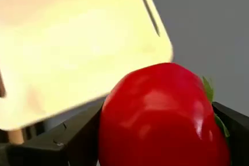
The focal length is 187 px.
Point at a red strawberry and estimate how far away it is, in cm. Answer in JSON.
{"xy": [163, 123], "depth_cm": 7.4}
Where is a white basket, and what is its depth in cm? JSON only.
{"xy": [64, 47], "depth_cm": 27.2}
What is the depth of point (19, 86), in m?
0.231
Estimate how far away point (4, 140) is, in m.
0.257
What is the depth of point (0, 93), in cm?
21.1
